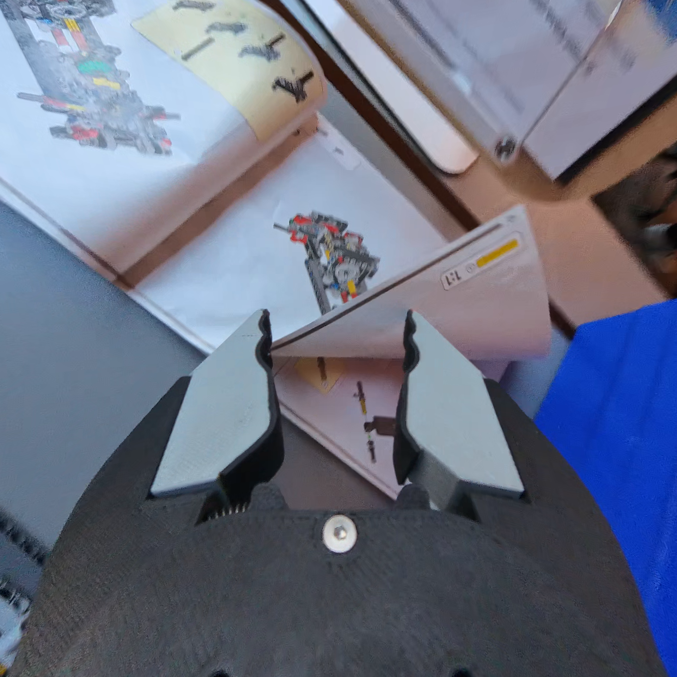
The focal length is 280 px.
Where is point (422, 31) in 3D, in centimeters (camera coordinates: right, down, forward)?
(5.0, -18.4, 17.0)

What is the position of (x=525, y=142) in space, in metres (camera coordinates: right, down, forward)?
(0.122, -0.128, 0.185)

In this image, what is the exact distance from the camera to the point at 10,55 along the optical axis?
0.142 metres

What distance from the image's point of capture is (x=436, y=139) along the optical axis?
0.851ft

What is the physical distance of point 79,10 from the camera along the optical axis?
158 millimetres

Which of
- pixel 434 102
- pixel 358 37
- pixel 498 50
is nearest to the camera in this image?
pixel 498 50

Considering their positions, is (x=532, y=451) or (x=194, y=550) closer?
(x=194, y=550)

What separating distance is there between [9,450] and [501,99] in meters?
0.332

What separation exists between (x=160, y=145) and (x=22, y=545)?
0.686 feet

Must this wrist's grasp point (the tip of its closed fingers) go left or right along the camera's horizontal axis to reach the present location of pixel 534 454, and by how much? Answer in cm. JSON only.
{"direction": "right", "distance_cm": 4.7}

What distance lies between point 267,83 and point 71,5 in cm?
11.0

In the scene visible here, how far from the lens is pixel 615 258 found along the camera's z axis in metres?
0.338

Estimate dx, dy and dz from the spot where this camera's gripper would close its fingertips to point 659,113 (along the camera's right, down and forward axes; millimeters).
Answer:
(189, -118, 14)

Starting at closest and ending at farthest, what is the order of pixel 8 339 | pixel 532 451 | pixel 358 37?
pixel 532 451
pixel 8 339
pixel 358 37

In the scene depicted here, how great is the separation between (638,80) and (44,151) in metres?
0.315

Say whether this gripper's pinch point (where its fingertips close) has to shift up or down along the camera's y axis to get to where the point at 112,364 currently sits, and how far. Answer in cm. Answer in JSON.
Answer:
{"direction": "down", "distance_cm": 2.9}

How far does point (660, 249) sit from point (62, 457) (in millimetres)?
2590

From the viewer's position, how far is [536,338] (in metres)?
0.176

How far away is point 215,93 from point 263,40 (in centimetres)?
5.0

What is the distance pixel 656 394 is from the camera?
18.9 centimetres

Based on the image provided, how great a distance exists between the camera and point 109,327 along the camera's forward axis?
0.159 m

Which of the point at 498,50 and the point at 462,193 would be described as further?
the point at 462,193

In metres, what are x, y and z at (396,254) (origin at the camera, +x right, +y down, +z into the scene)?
(0.046, -0.067, 0.225)

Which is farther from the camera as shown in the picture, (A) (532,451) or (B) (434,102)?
(B) (434,102)

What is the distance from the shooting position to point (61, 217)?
0.129 meters

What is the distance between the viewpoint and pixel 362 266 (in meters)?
0.213

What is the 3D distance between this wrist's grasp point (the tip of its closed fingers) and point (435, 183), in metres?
0.187
